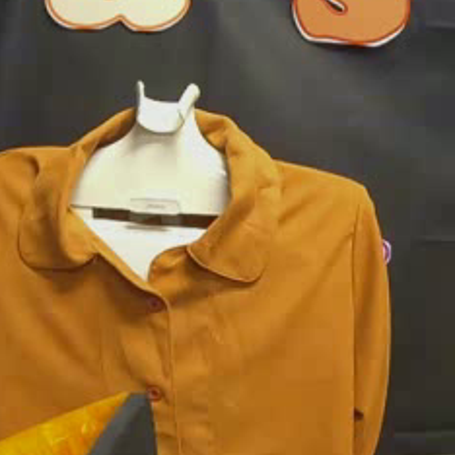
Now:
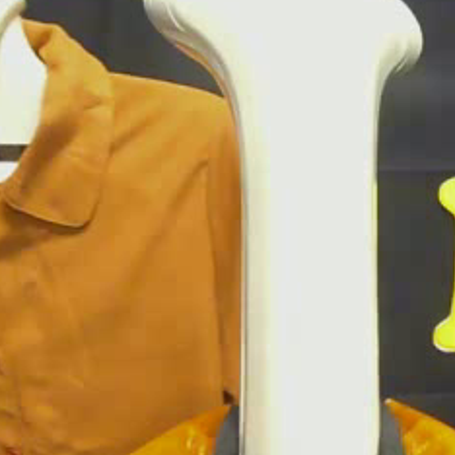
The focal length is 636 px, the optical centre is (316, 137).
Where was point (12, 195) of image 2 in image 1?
[201, 255]
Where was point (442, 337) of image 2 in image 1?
out of view
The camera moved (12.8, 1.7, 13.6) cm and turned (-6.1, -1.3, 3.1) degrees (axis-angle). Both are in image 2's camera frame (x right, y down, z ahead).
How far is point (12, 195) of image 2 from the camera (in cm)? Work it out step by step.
Same point in image 1: (201, 255)
Lens distortion: too large to triangulate
Depth ≈ 40.4 cm
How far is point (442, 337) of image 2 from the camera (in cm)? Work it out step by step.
Same point in image 1: out of view, so can't triangulate
Depth ≈ 89.3 cm
